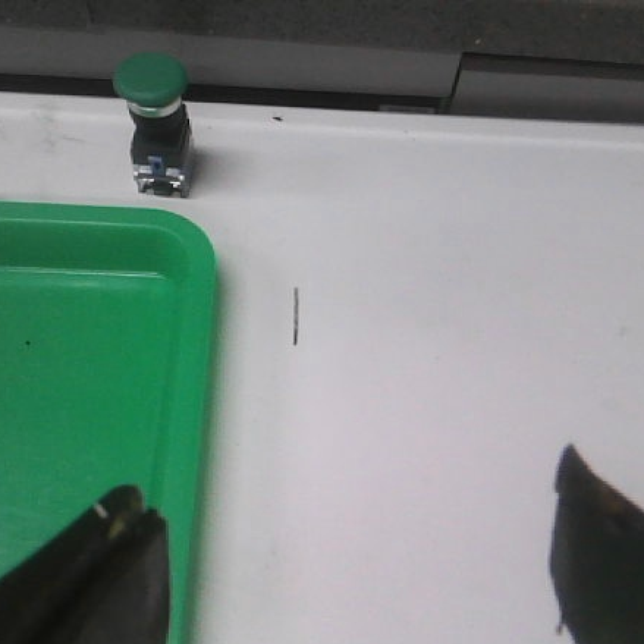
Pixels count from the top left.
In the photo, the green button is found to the left of the gripper.
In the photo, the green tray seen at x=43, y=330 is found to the left of the gripper.
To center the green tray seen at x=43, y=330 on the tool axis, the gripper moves 15.8 cm left and 5.9 cm down.
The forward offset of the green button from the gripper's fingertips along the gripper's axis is 30.2 cm.
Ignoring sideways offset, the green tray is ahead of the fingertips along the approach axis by 25.3 cm.
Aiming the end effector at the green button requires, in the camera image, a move up.
